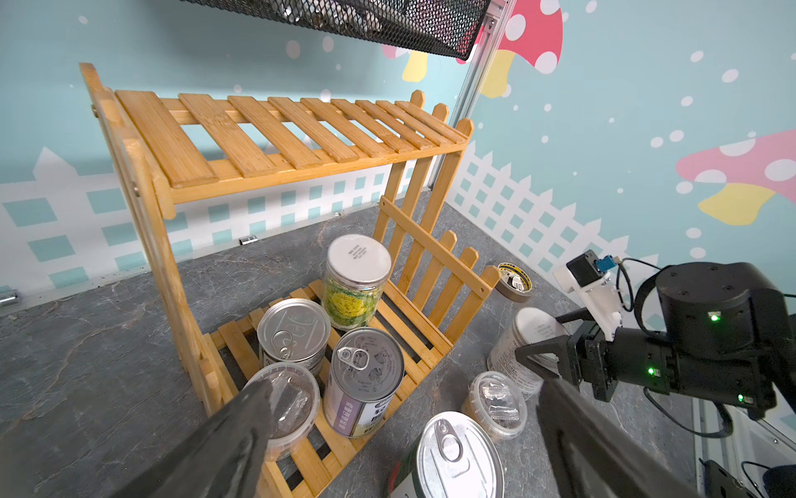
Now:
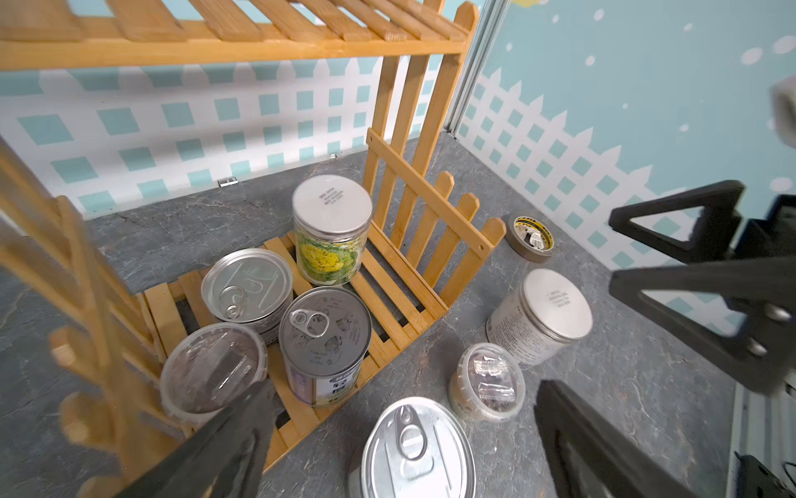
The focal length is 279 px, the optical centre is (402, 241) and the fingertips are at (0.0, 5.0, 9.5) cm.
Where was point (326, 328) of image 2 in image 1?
[368, 362]
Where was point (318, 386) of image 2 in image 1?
[364, 412]
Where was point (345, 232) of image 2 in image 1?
[372, 281]
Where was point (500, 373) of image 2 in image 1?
[504, 396]
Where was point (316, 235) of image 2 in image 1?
[349, 284]
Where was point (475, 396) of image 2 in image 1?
[488, 416]
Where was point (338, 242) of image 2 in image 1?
[366, 290]
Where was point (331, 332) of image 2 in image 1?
[372, 364]
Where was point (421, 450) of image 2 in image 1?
[459, 454]
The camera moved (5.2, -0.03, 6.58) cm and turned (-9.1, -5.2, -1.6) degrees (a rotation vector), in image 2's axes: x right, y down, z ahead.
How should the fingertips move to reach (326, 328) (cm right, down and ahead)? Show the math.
Same point in image 1: (368, 362)
Lens distortion: small
Without the rotation = (368, 362) rotated by (9.1, 5.2, 1.6) degrees = (392, 311)
Disparity in x = 392 - 326 = 66 px
Pixels from centre = 392 - 402 = -10 px
Depth = (focal length · move right - pixels from centre · move ahead) / disparity = (279 · 5.2 - (-10) · 6.58) / 66 = (1450.8 - (-65.8)) / 66 = 1516.6 / 66 = 23.0 cm
Right of the camera ≈ -6.2 cm
Down from the camera ≈ 6.8 cm
From the fingertips = (right, down, depth) - fingertips = (-6.2, 6.8, 23.0) - (0.0, 5.0, 9.5) = (-6.2, 1.8, 13.5) cm
Between the fingers? no
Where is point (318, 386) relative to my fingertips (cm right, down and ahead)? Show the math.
Same point in image 1: (364, 412)
Lens distortion: small
Without the rotation = (364, 412) rotated by (9.1, 5.2, 1.6) degrees = (388, 354)
Disparity in x = 388 - 318 = 70 px
Pixels from centre = 388 - 402 = -14 px
Depth = (focal length · move right - pixels from centre · move ahead) / disparity = (279 · 5.2 - (-14) · 6.58) / 70 = (1450.8 - (-92.12)) / 70 = 1542.92 / 70 = 22.0 cm
Right of the camera ≈ -6.6 cm
Down from the camera ≈ 10.7 cm
From the fingertips = (right, down, depth) - fingertips = (-6.6, 10.7, 22.0) - (0.0, 5.0, 9.5) = (-6.6, 5.7, 12.5) cm
Between the fingers? no
